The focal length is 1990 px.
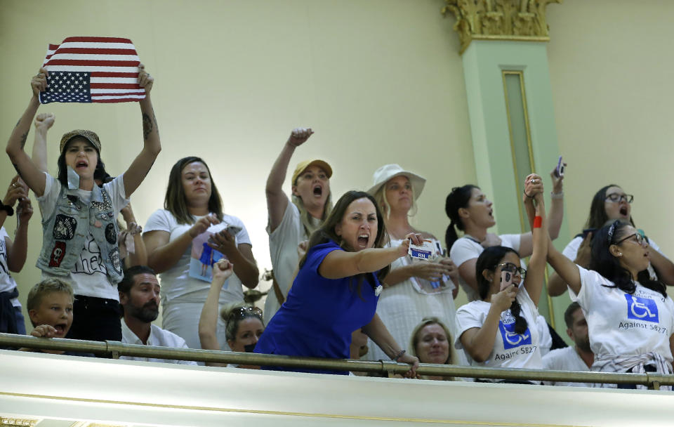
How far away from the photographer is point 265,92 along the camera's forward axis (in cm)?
1533

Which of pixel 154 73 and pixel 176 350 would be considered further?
pixel 154 73

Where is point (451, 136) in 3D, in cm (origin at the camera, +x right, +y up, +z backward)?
(92, 62, -1598)

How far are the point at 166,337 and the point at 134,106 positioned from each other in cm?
557

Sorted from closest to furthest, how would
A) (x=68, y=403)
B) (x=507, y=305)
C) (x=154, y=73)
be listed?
(x=68, y=403), (x=507, y=305), (x=154, y=73)

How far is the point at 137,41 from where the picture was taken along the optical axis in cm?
1493

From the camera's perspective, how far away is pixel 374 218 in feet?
26.0

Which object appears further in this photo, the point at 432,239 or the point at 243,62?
the point at 243,62

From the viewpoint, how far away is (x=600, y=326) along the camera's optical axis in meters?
9.47

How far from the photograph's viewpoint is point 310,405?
7.54m

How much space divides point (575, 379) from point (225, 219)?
3.11 metres

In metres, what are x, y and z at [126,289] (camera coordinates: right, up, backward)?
(-1.01, -0.36, -9.49)

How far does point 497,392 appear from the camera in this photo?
802cm

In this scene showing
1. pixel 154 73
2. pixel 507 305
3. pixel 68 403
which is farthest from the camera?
pixel 154 73

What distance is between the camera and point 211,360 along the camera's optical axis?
7.42 meters

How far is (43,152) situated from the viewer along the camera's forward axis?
9250 mm

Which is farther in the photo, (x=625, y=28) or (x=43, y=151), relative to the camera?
(x=625, y=28)

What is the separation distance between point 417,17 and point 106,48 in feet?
22.7

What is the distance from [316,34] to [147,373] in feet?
29.1

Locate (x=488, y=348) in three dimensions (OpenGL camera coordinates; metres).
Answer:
(0.68, -0.61, -8.92)

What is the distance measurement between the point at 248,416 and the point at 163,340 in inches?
79.3

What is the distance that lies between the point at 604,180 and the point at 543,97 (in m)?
0.86

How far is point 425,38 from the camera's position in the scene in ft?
53.5
